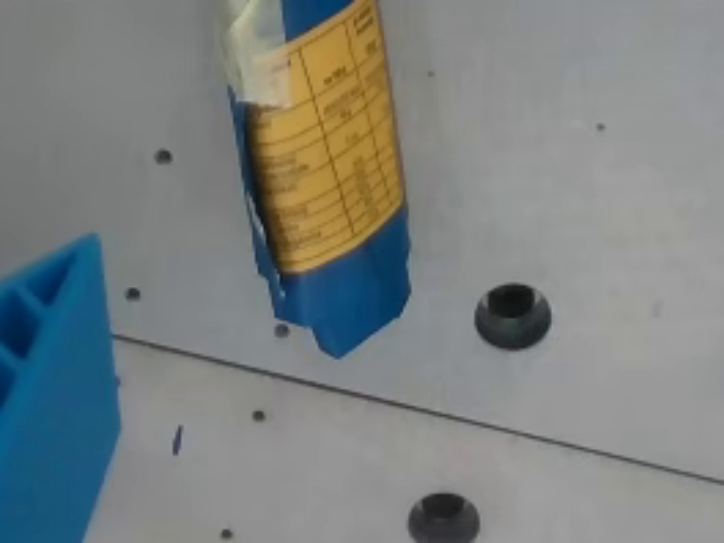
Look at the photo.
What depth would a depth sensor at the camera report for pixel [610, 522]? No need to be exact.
roughly 42 cm
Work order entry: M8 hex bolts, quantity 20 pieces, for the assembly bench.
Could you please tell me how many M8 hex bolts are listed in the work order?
20 pieces
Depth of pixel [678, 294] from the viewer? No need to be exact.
roughly 39 cm
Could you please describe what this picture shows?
A crumpled wrapper-like item and part of a plastic-looking object are seen against a pale grey surface with several holes and a thin seam.
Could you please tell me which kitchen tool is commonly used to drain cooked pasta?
A colander
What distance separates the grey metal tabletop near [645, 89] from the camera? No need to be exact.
roughly 37 cm
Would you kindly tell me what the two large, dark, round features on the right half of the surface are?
They are round holes in the surface.
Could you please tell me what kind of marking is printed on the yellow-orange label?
A table of dark text
